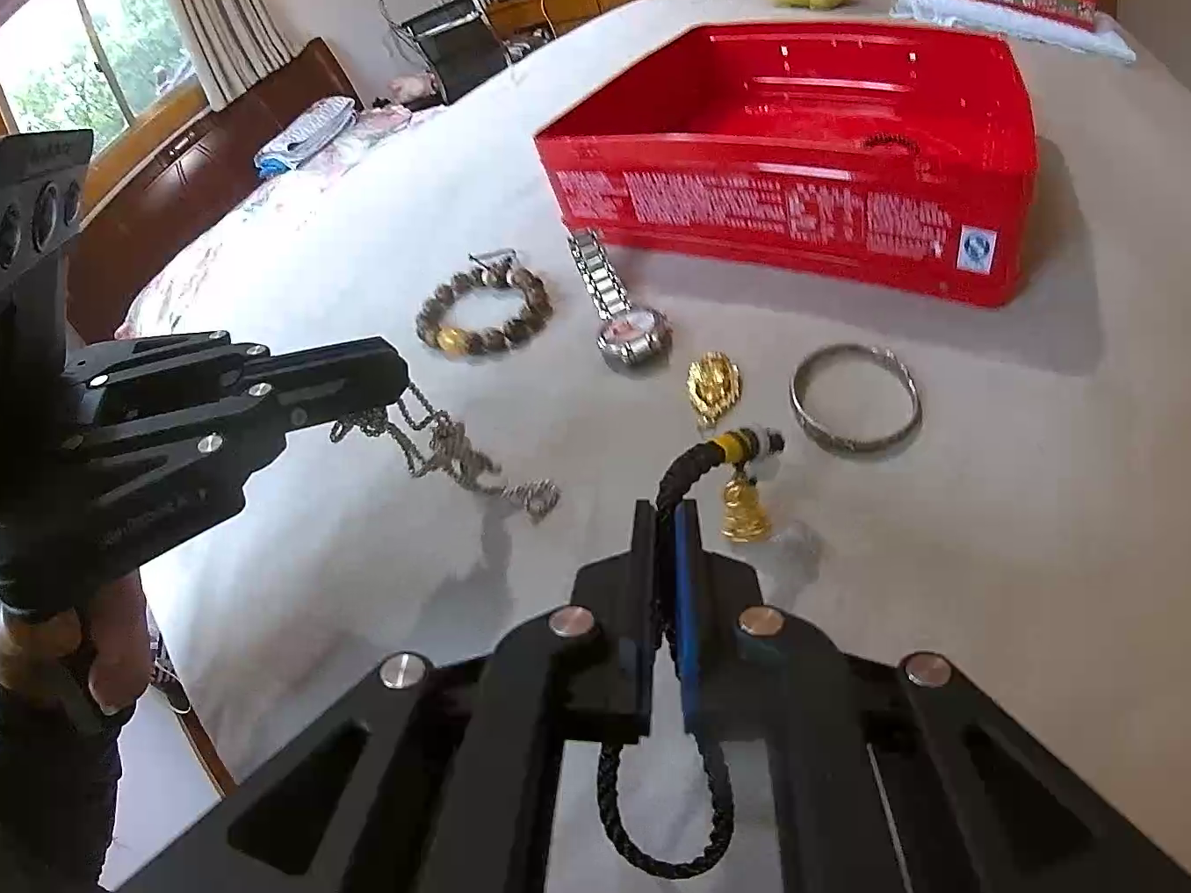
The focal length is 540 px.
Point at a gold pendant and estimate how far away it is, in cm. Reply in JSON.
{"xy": [712, 379], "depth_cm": 21.0}
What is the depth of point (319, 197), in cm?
159.9
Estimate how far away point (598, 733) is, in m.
0.066
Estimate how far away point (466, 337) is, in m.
0.255
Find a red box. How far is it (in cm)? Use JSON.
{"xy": [854, 149], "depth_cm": 18.8}
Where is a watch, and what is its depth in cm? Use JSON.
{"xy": [634, 336], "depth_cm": 23.3}
